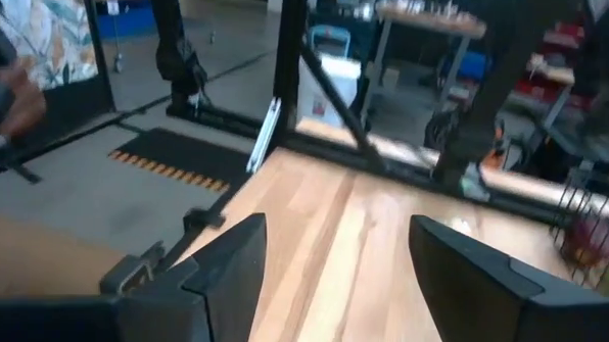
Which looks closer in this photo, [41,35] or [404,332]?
[404,332]

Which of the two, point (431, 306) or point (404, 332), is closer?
point (431, 306)

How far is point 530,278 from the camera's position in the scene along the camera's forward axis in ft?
0.220

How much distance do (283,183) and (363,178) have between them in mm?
171

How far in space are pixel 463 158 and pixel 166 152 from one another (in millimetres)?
2007

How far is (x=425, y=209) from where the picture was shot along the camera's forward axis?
0.618m

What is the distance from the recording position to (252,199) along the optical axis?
22.33 inches

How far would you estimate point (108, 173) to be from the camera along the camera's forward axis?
193.1 cm

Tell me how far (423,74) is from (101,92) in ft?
9.024

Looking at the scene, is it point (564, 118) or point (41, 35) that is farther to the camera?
point (564, 118)

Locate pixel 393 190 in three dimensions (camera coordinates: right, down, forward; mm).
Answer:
(178, 39, 657)

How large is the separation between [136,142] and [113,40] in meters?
1.829

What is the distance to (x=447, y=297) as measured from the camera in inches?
3.14

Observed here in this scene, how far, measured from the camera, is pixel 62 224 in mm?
1560

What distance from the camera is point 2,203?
5.293 ft

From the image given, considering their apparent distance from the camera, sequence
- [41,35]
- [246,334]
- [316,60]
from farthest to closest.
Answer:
[41,35] > [316,60] > [246,334]

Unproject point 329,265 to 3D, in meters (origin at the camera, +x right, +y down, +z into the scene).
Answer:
(0.036, 0.135, 0.468)

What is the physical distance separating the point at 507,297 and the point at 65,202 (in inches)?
81.09

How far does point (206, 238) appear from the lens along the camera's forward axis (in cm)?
47.8

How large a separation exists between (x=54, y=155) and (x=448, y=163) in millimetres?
2251

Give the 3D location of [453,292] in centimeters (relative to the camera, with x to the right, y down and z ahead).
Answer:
(3.5, 2.9, 7.7)

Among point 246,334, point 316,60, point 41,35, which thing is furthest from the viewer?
point 41,35

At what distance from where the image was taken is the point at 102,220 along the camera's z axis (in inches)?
63.77
